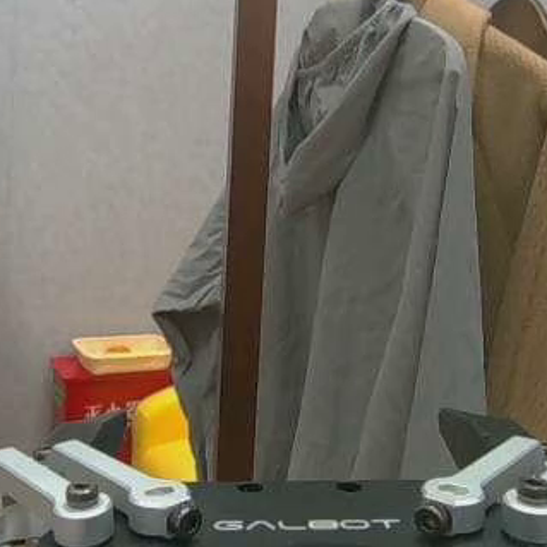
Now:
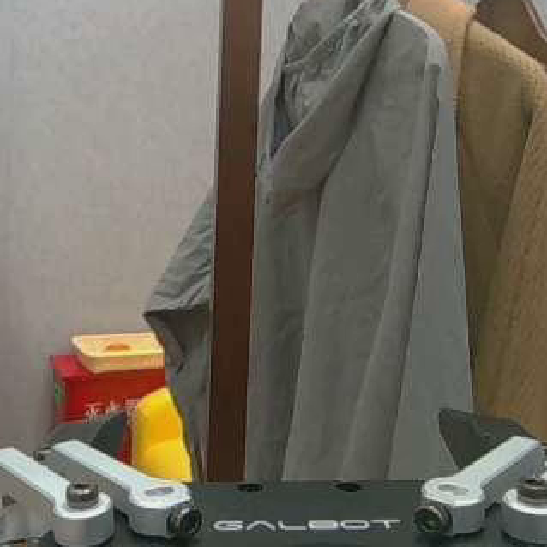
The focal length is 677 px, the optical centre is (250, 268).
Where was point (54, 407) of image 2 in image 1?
[54, 408]
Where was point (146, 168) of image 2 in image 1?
[147, 170]
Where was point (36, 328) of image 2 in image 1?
[37, 330]
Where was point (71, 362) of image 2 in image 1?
[72, 364]
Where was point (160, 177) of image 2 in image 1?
[160, 179]
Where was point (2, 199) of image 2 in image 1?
[2, 201]
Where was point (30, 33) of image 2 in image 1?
[31, 35]
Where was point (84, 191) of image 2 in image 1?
[85, 193]
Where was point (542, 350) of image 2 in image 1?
out of view
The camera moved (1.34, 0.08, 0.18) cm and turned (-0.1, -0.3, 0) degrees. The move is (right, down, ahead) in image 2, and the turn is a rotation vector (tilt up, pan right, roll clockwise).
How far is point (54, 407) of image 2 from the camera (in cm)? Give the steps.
Match in image 1: (54, 408)
Lens distortion: small
With the camera's turn undone = (54, 408) rotated by (0.1, 0.3, 0) degrees = (58, 407)
Shift in x = 58 − 54 = 4 px, too small to triangulate
Depth by eye ≈ 213.3 cm
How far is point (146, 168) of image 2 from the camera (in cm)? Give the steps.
Match in image 1: (147, 170)
Lens distortion: small
With the camera's turn undone = (147, 170) rotated by (0.1, 0.3, 0) degrees = (151, 169)
Shift in x = 151 − 146 = 5 px, too small to triangulate
Depth by eye ≈ 216.7 cm
